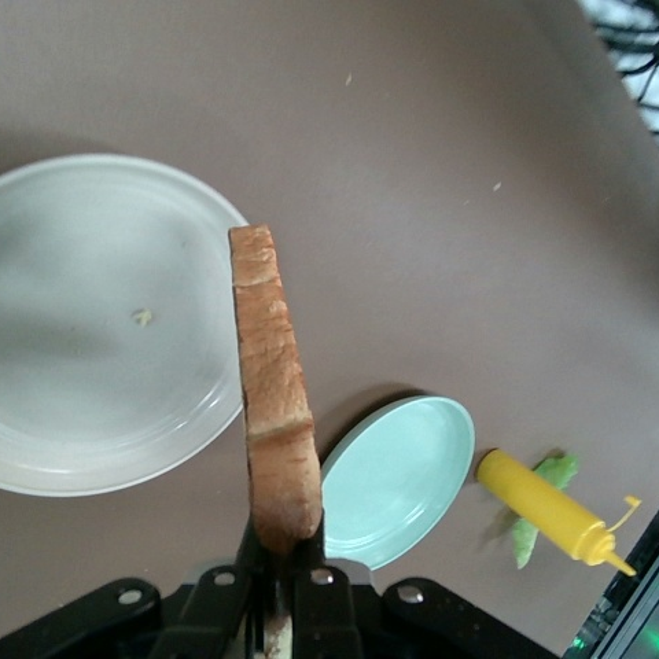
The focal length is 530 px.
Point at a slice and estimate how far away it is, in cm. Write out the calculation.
Location: (275, 397)
Edge pixels: (242, 391), (305, 386)
Size in pixels = √((305 − 242)² + (391 − 386)²) = 63 px
Real size ≈ 1.7 cm
Distance from the camera = focal length × real size / size in pixels = 530 × 1.7 / 63 = 14.3 cm
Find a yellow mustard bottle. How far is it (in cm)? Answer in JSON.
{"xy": [551, 512], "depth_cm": 56.2}
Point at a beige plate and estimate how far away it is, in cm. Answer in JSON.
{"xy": [26, 331], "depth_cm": 27.7}
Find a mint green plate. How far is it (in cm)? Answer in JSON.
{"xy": [402, 481], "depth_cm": 54.2}
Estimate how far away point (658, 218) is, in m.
0.624
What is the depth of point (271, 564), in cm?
13.2
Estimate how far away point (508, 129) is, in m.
0.425
